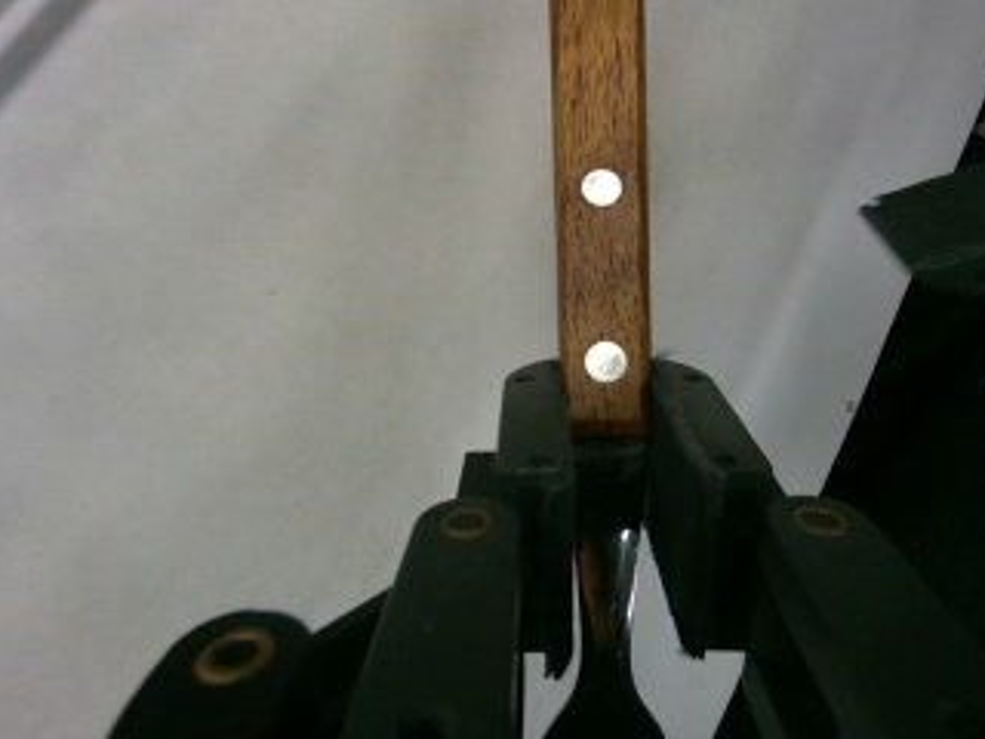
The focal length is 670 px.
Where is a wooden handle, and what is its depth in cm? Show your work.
Location: (598, 100)
Endpoints: (557, 219), (643, 217)
Apparent span = √((643 − 557)² + (219 − 217)²) = 86 px
Actual span ≈ 1.1 cm
Distance = focal length × actual span / apparent span = 670 × 1.1 / 86 = 8.6 cm
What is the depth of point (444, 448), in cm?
15.9
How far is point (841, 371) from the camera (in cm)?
18.0
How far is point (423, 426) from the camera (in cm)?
15.9
